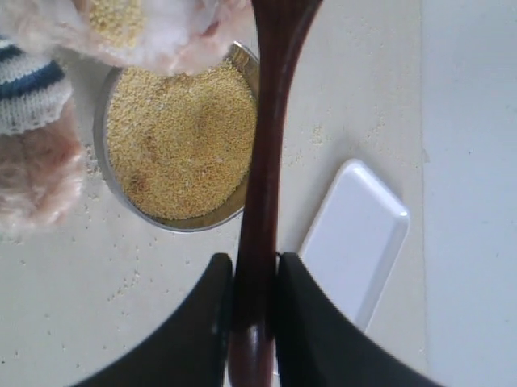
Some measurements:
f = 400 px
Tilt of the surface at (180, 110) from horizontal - 17°
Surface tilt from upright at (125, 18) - 52°
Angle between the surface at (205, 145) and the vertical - 72°
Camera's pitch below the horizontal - 48°
